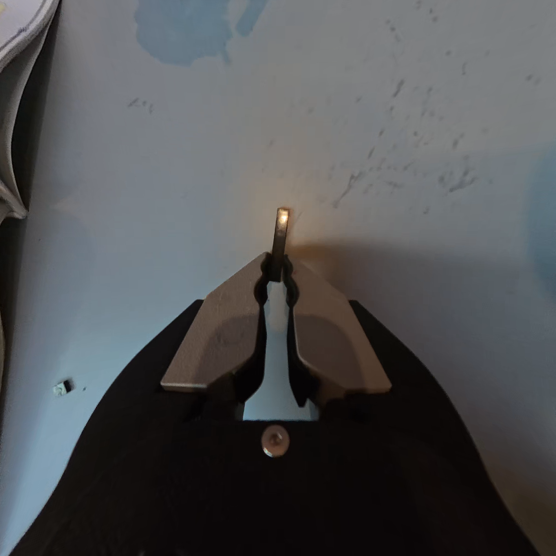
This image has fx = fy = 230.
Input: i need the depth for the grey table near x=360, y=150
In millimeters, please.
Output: 155 mm
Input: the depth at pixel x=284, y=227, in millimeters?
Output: 151 mm
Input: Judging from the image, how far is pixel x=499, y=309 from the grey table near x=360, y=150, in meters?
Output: 0.138 m
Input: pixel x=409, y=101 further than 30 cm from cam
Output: no
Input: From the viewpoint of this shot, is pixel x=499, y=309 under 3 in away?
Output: no
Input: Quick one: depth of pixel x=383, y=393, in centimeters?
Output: 6.3 cm
